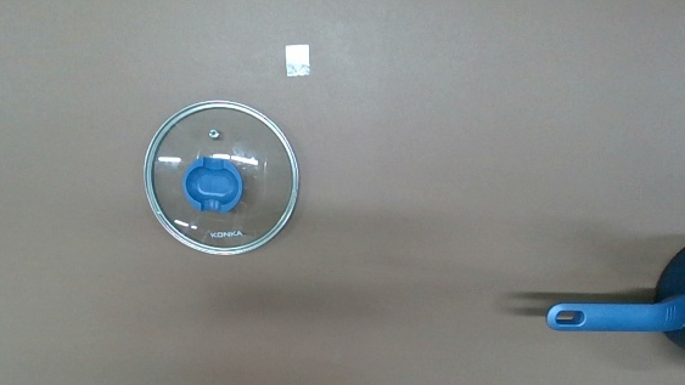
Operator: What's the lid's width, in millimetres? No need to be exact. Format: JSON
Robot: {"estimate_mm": 170}
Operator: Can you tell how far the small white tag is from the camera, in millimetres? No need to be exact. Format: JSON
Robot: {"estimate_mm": 499}
